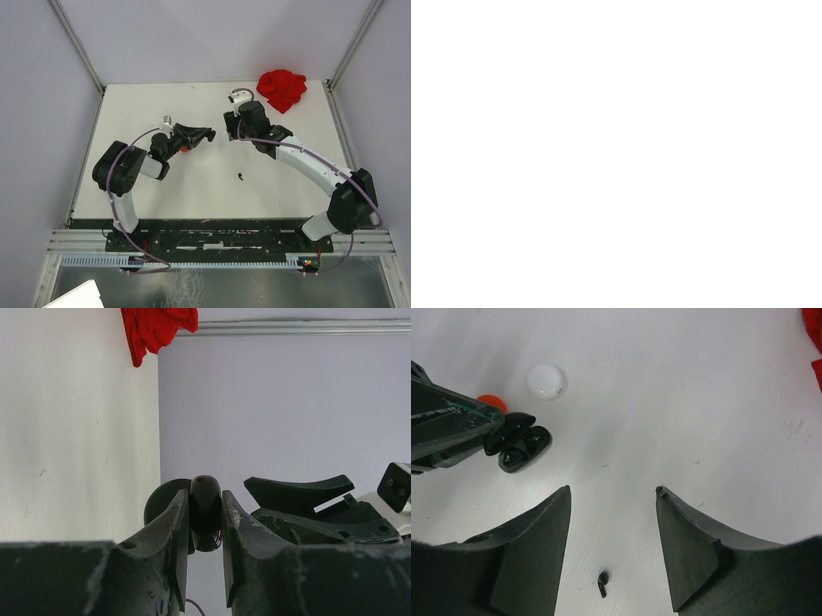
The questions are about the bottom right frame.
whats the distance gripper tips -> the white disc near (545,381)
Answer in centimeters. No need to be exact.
24
